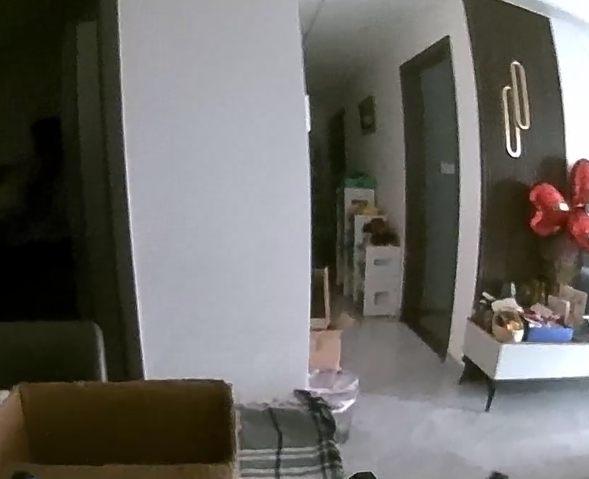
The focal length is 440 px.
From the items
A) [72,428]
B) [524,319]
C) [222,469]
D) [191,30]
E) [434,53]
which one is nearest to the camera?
[222,469]

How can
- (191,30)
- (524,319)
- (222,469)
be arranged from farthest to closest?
1. (524,319)
2. (191,30)
3. (222,469)

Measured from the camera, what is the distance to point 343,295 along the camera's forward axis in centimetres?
403.2

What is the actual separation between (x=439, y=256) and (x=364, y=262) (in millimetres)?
763

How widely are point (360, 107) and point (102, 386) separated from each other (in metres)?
4.457

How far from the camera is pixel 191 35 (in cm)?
135.5

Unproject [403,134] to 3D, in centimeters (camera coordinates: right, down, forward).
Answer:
(90.7, -88.4, 346.8)

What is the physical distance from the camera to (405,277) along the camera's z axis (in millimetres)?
3538

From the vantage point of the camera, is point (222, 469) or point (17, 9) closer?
point (222, 469)

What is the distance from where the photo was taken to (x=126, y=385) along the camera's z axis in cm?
40.1

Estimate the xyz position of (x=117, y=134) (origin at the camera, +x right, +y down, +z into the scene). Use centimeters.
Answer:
(-55.7, -37.3, 135.3)

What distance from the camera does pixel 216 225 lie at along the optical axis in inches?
56.46

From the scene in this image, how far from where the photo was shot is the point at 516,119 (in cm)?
222.8

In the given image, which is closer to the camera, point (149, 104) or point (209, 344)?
point (149, 104)

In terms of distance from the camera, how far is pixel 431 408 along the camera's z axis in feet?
6.885

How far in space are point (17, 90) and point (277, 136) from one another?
1041 millimetres

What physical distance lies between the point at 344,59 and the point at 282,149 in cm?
288.9

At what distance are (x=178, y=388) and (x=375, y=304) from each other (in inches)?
132.57

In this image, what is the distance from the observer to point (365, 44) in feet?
11.387

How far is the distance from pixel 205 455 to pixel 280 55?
4.285 feet

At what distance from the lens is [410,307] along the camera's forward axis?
3.507 m

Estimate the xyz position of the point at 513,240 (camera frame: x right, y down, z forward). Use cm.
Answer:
(129.8, -6.8, 238.3)

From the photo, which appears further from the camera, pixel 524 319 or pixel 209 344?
pixel 524 319
